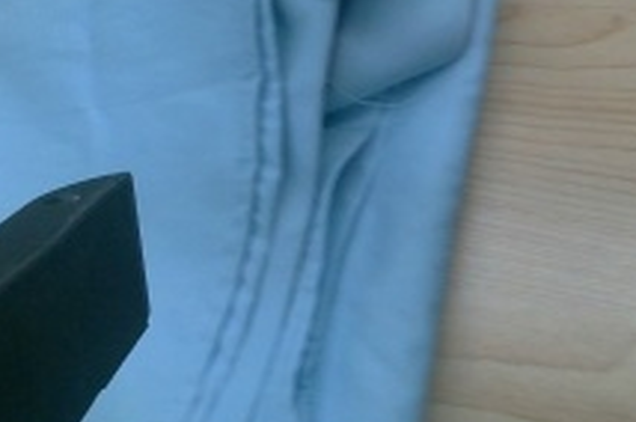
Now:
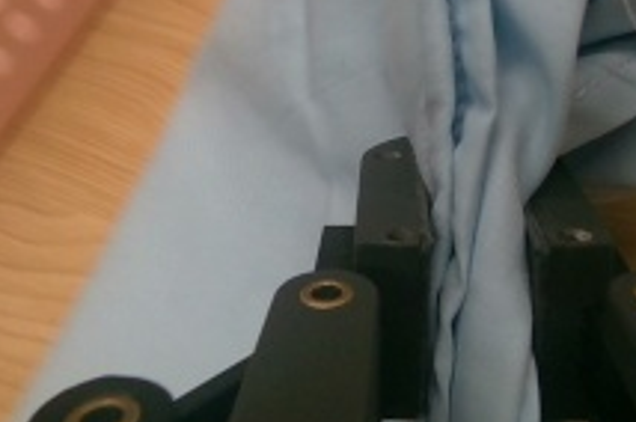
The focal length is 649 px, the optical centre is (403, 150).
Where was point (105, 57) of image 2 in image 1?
out of view
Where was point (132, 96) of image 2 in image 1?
out of view
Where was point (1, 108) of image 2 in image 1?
out of view
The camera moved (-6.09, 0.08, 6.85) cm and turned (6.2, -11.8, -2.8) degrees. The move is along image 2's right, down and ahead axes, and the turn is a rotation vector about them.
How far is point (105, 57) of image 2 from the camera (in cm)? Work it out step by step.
In image 1: out of view, so can't triangulate
Estimated depth ≈ 23.7 cm
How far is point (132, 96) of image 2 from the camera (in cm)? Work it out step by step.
In image 1: out of view, so can't triangulate
Estimated depth ≈ 22.2 cm
